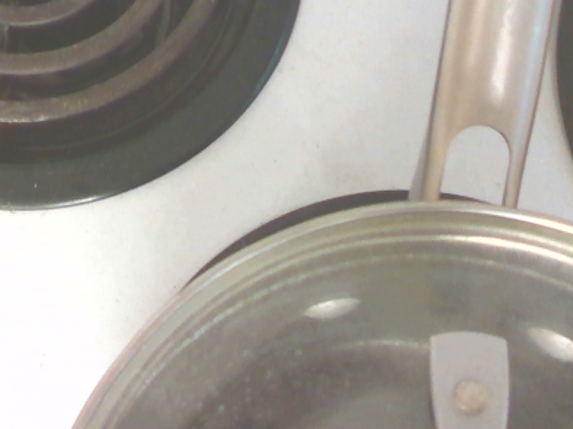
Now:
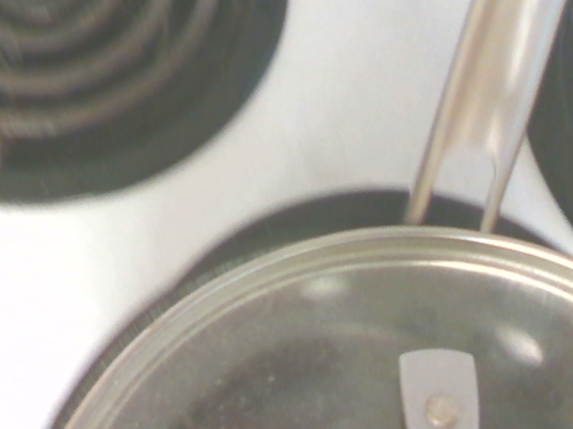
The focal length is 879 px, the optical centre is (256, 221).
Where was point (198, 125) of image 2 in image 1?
[205, 117]
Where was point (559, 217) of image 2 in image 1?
out of view
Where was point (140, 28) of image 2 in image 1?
[141, 7]
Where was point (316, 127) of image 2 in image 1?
[333, 120]
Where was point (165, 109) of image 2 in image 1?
[168, 98]
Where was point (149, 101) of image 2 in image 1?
[150, 88]
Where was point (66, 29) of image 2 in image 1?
[59, 7]
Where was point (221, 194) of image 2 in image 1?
[230, 193]
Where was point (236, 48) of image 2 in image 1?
[246, 31]
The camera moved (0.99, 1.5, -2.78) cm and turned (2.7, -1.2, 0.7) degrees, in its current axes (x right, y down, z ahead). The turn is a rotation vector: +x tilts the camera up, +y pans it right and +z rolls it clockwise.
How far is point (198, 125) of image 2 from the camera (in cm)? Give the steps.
Match in image 1: (205, 117)
Lens distortion: small
With the camera's turn undone = (205, 117) rotated by (-2.7, 1.2, -0.7) degrees = (223, 159)
Shift in y = 159 − 125 = 34 px
Pixels from centre = 159 − 221 = -62 px
Depth = (focal length × move down − pixels from centre × move ahead) / shift = (879 × 1.5 − (-62) × (-2.78)) / 34 = (1318.5 − 172.36) / 34 = 1146.14 / 34 = 33.7 cm
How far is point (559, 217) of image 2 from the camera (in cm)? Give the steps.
Match in image 1: out of view, so can't triangulate
Estimated depth ≈ 31.8 cm
